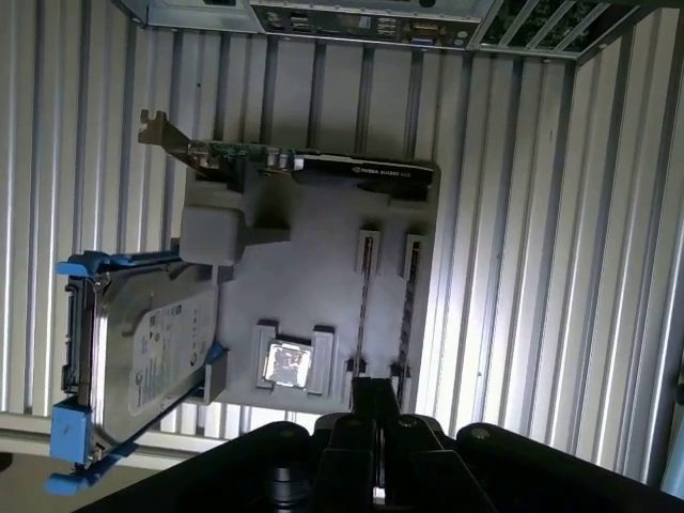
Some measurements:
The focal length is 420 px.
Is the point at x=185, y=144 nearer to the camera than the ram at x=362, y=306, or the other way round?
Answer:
point at x=185, y=144
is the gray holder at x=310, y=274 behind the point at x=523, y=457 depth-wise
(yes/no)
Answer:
Yes.
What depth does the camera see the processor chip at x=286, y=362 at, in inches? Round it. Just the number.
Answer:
13
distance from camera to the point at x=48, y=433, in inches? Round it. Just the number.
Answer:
15
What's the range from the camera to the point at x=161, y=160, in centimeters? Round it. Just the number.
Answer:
35
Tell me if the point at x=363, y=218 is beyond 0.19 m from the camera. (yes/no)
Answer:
Yes.
